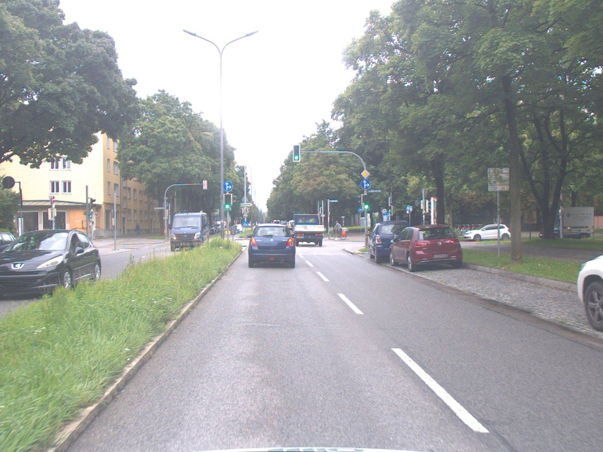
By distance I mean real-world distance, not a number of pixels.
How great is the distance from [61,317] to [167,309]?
186cm

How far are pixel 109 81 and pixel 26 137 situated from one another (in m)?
4.63

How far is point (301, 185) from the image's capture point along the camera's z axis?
77739 mm

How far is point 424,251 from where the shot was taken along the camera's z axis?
20.0 m

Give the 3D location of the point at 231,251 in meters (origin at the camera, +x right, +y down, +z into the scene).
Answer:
(-2.92, 1.00, 25.16)

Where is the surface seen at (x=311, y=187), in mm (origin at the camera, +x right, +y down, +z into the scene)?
(1097, -4164, 68888)

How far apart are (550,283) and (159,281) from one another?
9.38m

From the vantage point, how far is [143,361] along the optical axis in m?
6.36

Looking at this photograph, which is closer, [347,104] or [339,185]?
[347,104]

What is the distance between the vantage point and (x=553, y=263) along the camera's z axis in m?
18.4

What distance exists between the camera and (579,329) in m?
9.32

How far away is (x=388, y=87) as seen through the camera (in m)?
27.1

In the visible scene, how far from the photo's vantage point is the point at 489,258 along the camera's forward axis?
2097 cm

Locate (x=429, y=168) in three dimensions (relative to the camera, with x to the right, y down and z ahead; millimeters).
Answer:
(5739, -2470, 27493)

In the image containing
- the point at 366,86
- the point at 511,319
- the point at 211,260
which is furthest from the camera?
the point at 366,86

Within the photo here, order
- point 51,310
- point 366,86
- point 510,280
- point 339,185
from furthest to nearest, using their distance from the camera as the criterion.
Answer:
point 339,185 > point 366,86 > point 510,280 > point 51,310

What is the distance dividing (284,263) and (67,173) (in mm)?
56893

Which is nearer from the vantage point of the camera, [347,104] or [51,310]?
[51,310]

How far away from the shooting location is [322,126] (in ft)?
260

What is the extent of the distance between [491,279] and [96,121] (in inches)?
841

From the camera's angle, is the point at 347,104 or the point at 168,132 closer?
the point at 347,104

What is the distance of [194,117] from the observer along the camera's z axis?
253 ft

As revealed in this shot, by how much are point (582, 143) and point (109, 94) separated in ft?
77.3
